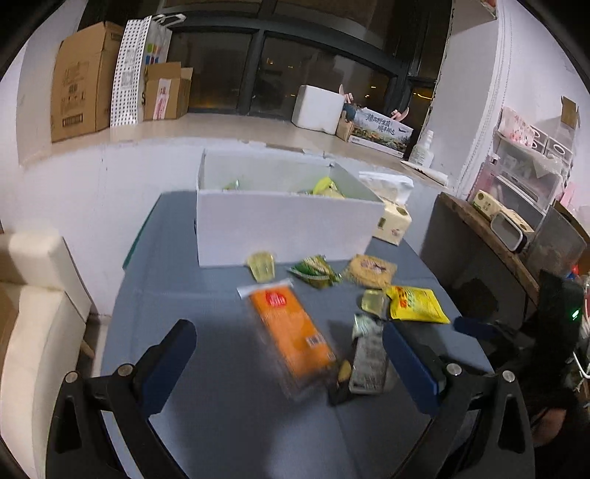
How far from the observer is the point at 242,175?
44.3cm

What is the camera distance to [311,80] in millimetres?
803

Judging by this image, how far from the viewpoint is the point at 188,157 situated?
432 millimetres

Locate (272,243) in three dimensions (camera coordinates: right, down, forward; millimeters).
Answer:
(-27, -16, 323)

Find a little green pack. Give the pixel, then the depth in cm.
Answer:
(314, 272), 31.3 cm

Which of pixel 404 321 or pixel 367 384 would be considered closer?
pixel 367 384

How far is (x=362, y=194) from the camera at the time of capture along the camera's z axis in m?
0.40

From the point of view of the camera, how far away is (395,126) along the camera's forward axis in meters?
0.77

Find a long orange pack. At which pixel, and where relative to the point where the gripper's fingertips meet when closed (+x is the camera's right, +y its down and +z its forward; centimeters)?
(291, 332), offset (0.1, 5.4, 12.0)

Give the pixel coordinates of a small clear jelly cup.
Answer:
[262,266]

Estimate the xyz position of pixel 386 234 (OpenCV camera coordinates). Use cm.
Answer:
(21.4, -4.6, 47.7)

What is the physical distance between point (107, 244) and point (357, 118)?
0.95 metres

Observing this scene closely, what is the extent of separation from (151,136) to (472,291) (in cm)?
164.0

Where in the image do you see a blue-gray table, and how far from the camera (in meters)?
[207,424], 0.159 meters

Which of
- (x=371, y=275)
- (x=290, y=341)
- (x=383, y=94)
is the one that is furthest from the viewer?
(x=383, y=94)

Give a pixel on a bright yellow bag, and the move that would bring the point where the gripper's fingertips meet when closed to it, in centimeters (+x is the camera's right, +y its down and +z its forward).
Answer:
(417, 304), offset (20.5, 4.5, 19.1)

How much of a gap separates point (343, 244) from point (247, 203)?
0.586ft

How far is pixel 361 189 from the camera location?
398mm

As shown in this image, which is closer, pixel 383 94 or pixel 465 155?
pixel 465 155

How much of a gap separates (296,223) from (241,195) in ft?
0.29

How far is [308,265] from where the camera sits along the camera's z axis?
1.061ft

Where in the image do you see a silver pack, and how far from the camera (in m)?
(367, 359), 0.205 m

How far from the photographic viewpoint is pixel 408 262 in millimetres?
448
